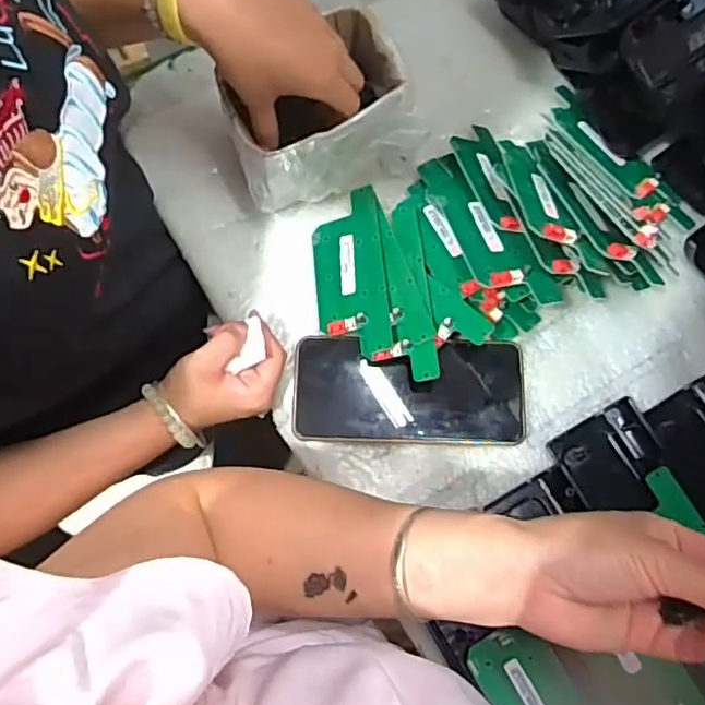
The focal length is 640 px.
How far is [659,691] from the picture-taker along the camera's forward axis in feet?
1.32

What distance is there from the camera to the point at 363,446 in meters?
0.46

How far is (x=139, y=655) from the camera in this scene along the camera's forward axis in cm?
16.7

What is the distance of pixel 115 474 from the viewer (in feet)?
1.36

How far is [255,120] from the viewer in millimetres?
447

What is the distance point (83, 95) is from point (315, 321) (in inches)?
8.28

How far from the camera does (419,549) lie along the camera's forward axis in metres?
0.32

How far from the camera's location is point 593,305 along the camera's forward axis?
50.0cm

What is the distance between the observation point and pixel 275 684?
237 millimetres

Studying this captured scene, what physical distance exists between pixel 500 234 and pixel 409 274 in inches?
2.81

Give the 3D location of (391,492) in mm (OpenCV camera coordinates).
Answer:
(28, 100, 451)

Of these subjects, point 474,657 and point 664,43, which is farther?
point 664,43

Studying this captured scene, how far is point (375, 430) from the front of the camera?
0.46m

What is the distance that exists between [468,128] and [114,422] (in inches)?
14.18

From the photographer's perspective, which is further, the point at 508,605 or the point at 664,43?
the point at 664,43

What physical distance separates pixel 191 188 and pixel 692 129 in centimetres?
40.4

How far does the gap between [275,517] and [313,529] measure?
0.02 m

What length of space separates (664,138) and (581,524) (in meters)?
0.38

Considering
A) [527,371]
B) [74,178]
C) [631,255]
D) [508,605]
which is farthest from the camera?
[527,371]

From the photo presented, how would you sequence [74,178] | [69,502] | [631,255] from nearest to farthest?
[74,178], [69,502], [631,255]

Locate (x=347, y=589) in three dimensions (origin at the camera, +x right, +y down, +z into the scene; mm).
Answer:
(-3, 124, 328)

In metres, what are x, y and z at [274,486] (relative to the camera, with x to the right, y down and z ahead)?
(-0.044, 0.075, 0.356)

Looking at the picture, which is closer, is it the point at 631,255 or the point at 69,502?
the point at 69,502
